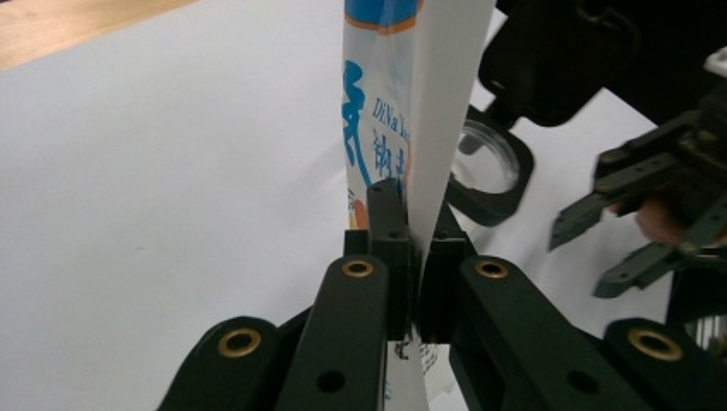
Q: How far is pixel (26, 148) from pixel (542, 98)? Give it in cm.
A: Straight line: 33.1 cm.
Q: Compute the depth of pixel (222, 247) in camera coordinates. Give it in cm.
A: Roughly 23.9 cm from the viewpoint.
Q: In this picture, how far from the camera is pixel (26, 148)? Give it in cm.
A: It's about 23.1 cm away.
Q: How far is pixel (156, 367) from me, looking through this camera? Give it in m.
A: Pixel (156, 367) sits about 0.197 m away.
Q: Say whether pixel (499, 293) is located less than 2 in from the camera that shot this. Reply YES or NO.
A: NO
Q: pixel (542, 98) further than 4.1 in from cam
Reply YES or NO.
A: YES
